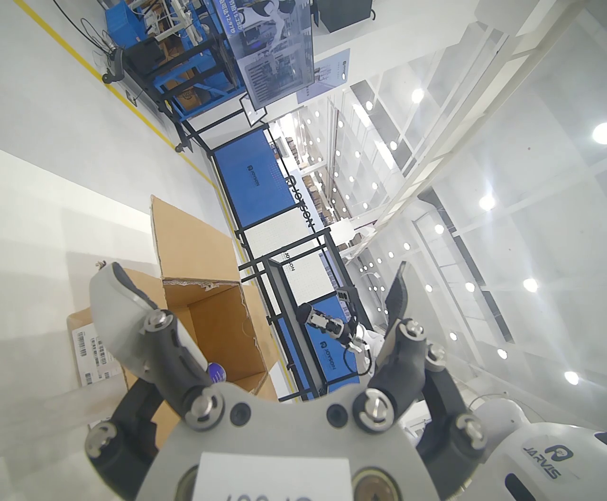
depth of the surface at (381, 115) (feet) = 15
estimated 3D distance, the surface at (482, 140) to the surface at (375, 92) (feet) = 7
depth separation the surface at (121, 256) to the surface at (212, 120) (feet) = 10
